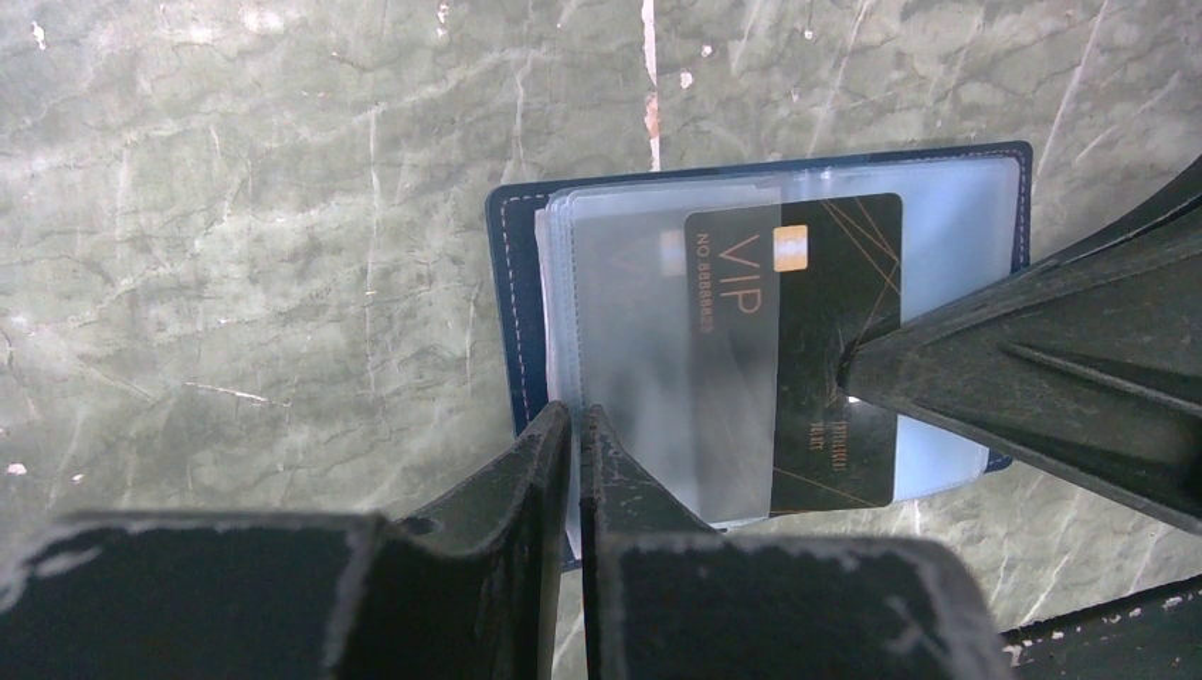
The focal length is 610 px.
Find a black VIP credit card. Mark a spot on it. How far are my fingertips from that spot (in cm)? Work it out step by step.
Where the fingertips would meet: pixel (574, 415), depth: about 14.9 cm
Black VIP credit card: pixel (794, 262), depth: about 15.4 cm
Ahead = object depth - fingertip depth = 15.4 - 14.9 = 0.5 cm
Right of the fingertips: about 5.5 cm
Down from the fingertips: about -3.8 cm
Distance = sqrt(ahead^2 + right^2 + down^2) = sqrt(0.5^2 + 5.5^2 + (-3.8)^2) = 6.7 cm
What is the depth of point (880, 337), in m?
0.154
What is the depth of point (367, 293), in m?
0.142
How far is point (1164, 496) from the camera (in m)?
0.132
